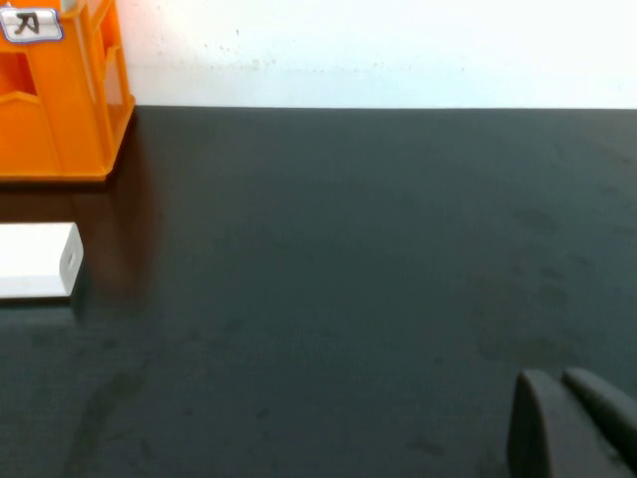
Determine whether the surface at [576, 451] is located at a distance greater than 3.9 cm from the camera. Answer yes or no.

yes

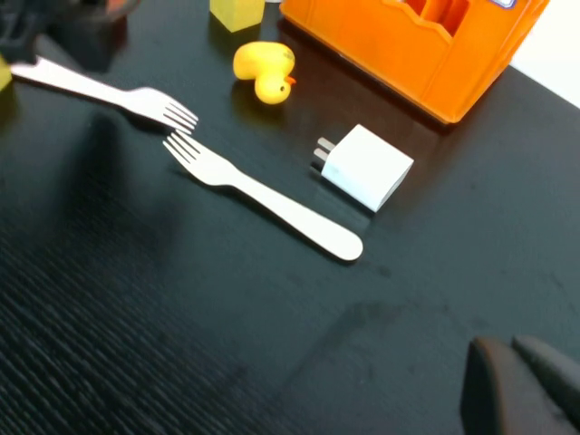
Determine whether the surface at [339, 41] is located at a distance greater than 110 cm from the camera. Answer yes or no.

no

